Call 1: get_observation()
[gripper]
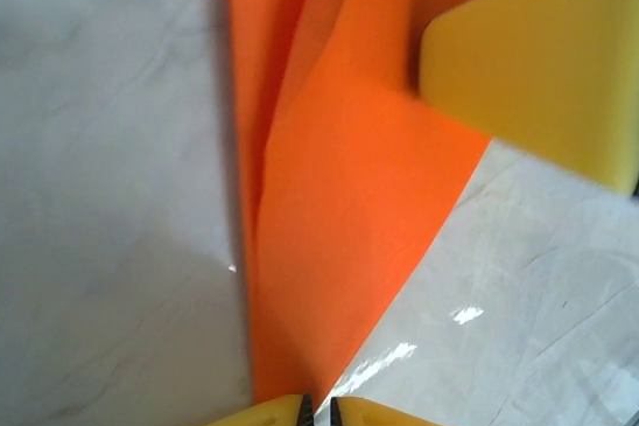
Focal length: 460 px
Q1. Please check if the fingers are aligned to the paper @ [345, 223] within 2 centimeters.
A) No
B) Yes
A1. A

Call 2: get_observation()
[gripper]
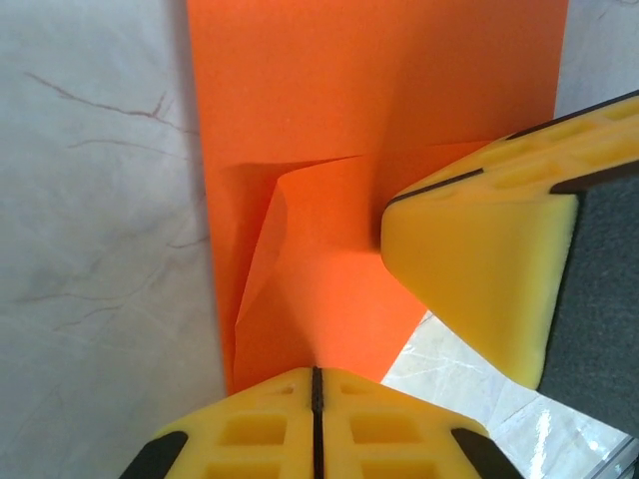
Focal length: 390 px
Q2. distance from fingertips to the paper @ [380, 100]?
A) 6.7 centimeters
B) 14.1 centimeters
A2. A

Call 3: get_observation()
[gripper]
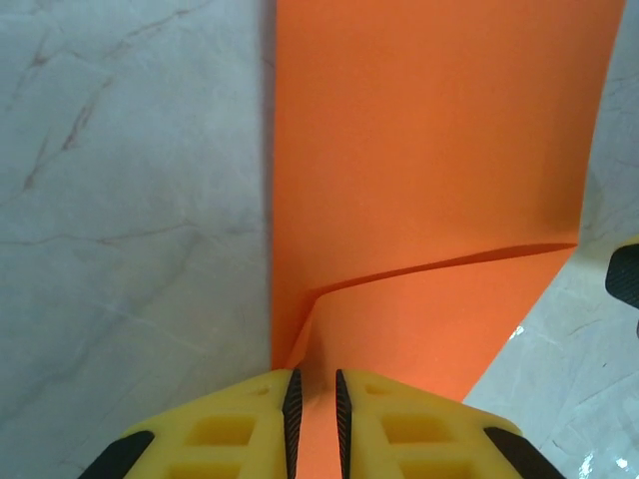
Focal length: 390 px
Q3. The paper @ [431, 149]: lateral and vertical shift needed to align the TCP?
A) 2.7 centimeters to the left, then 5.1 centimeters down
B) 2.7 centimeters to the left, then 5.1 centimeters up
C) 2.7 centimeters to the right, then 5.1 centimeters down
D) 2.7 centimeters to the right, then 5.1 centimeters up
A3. D

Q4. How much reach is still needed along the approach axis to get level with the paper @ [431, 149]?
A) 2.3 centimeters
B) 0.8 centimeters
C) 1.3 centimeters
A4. A

